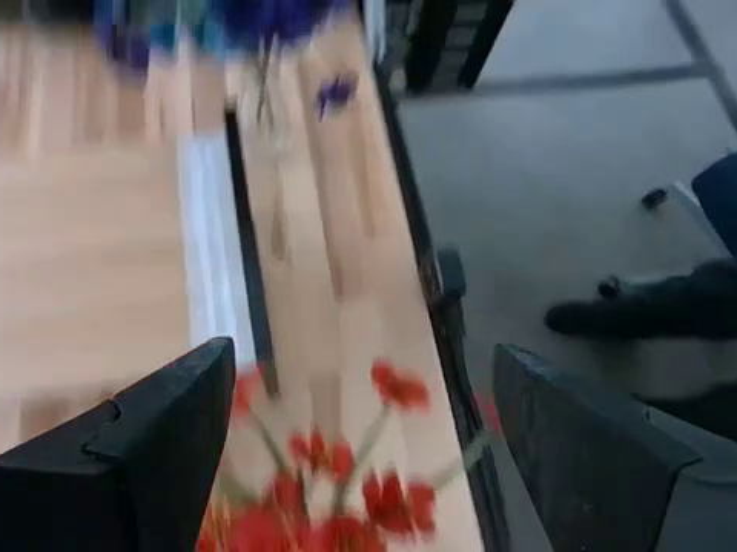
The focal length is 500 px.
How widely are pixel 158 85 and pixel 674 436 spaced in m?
0.639

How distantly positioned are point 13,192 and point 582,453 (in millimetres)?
416

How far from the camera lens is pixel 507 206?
158.5 centimetres

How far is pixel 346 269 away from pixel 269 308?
0.297 feet

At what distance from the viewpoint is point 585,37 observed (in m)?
1.927

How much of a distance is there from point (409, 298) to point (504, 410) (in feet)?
1.369

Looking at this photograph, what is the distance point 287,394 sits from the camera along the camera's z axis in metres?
0.467

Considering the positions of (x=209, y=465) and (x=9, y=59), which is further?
(x=9, y=59)

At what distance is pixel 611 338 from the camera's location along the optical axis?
141.1 centimetres

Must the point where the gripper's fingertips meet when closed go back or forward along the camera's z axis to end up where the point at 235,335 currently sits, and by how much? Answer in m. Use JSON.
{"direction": "forward", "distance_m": 0.228}

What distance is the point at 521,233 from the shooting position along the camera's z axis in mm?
1553

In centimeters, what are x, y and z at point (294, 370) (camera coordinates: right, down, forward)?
(-7.3, 9.1, 47.6)

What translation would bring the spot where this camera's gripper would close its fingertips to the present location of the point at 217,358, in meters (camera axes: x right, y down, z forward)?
(-0.029, -0.005, -0.020)

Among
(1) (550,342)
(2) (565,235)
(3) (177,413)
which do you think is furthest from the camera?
(2) (565,235)

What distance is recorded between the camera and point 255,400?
1.512 ft

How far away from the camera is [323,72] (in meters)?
0.616

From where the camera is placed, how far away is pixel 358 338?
1.630 feet

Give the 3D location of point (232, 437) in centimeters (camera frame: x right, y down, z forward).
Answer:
(-12.5, 14.9, 44.6)

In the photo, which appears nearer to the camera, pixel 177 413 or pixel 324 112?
pixel 177 413

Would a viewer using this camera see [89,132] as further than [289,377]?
Yes

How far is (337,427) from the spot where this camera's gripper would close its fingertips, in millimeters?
374

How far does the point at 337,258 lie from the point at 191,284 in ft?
0.665

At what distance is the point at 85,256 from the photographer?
1.127ft

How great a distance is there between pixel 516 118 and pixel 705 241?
2.290ft

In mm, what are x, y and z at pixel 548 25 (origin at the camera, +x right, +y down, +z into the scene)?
(673, -944, 1931)

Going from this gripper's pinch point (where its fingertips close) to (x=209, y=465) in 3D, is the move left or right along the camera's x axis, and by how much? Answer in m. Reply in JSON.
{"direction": "left", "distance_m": 0.029}

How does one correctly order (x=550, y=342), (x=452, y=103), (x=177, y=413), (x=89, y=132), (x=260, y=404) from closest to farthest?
(x=177, y=413)
(x=260, y=404)
(x=89, y=132)
(x=550, y=342)
(x=452, y=103)
